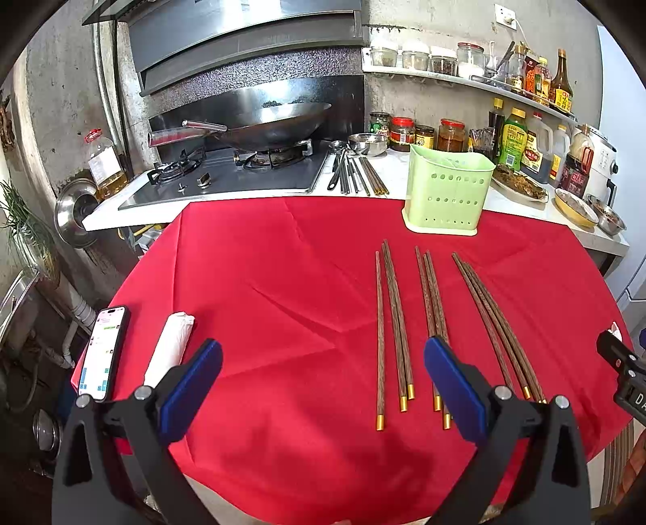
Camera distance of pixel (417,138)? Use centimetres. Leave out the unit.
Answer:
70.3
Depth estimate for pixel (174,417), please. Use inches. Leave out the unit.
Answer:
2.4
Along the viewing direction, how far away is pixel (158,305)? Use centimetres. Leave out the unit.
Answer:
32.2
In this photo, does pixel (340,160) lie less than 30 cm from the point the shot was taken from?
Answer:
no
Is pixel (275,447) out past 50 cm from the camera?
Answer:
no
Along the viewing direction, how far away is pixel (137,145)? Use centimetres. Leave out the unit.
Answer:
87.1
